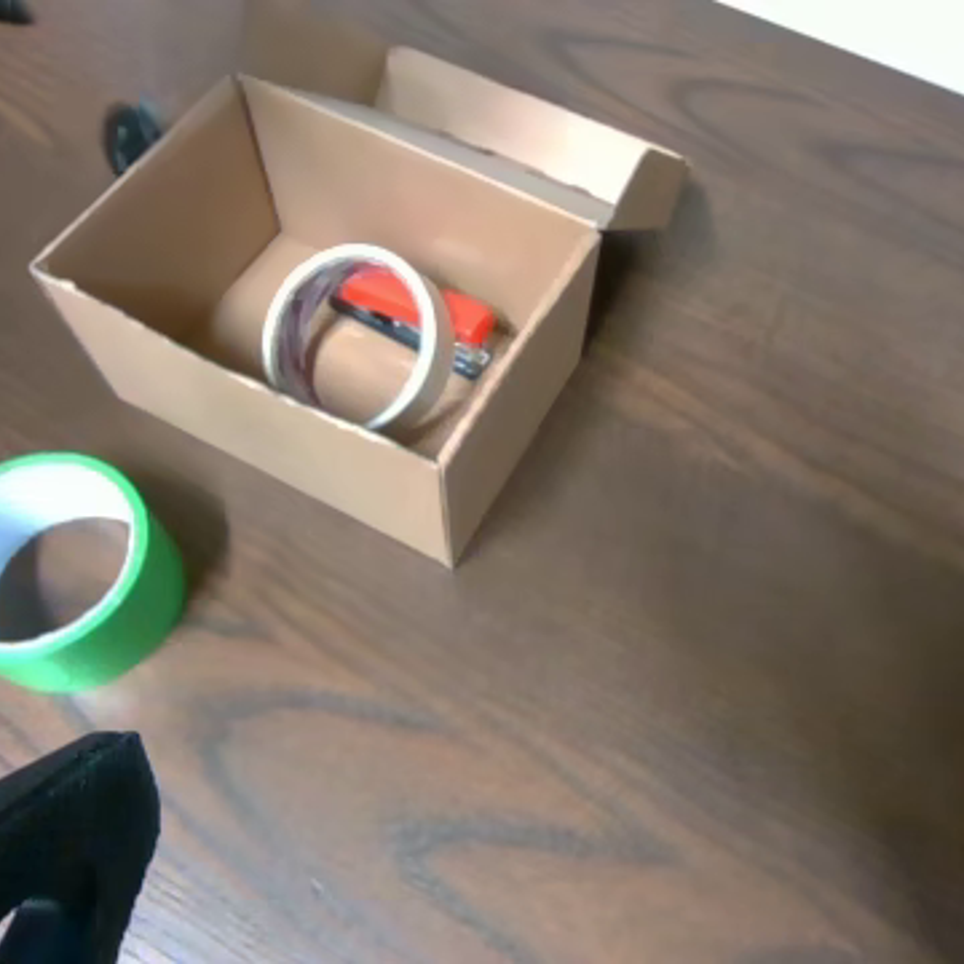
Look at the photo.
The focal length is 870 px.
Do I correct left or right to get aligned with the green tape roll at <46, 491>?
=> left
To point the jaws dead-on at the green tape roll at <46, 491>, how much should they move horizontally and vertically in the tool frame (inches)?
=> left by 8.8; down by 3.5
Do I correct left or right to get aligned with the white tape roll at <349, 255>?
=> left
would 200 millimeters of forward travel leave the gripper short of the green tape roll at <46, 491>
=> yes
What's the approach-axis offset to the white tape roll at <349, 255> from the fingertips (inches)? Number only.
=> 13.3
